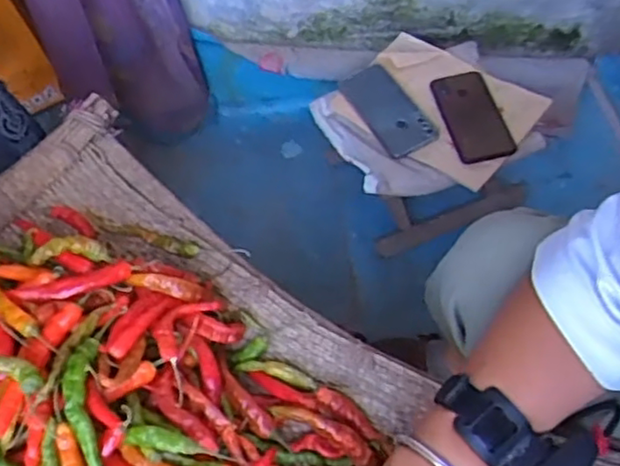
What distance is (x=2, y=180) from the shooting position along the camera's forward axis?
0.627 meters

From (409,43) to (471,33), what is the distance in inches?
6.70

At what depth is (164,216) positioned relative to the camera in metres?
0.647

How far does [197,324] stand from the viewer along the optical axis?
0.549 metres

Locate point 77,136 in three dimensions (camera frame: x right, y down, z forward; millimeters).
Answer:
(-242, -101, 676)

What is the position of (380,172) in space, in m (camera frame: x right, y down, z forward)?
(0.096, -0.082, 0.886)

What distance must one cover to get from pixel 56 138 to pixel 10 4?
1.707 ft

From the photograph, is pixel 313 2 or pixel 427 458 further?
pixel 313 2

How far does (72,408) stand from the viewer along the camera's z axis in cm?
48.4

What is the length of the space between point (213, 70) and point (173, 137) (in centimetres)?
13.2

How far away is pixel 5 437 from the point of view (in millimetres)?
483

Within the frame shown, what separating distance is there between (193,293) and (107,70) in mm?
590

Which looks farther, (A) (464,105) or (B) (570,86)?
(B) (570,86)

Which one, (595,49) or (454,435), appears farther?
(595,49)

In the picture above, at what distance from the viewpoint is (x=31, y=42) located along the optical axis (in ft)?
3.634

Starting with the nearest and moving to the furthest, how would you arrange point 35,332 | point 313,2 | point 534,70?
point 35,332, point 313,2, point 534,70

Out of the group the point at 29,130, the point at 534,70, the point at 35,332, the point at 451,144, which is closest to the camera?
the point at 35,332

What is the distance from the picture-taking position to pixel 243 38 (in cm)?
107.0

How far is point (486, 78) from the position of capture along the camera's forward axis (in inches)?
38.20

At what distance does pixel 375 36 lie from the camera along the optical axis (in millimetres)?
1099

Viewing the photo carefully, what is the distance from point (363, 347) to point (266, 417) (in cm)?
9.9

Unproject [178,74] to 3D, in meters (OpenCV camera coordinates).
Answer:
(-0.217, -0.262, 1.071)

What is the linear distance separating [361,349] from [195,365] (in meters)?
0.141
